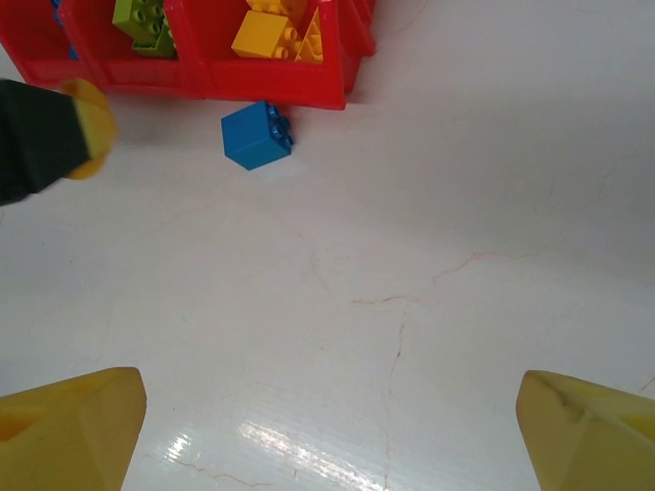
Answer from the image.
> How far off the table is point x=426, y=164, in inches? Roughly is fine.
0 inches
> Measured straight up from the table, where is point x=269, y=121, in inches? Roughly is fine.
1 inch
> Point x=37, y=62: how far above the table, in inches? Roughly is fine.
2 inches
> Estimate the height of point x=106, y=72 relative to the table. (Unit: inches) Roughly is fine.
2 inches
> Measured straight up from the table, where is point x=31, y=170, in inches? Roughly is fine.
5 inches
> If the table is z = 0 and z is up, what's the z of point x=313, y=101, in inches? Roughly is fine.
1 inch
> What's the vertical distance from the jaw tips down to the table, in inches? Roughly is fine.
6 inches
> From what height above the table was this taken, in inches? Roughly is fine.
10 inches
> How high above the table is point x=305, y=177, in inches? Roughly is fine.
0 inches
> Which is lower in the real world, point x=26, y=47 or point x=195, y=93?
point x=195, y=93
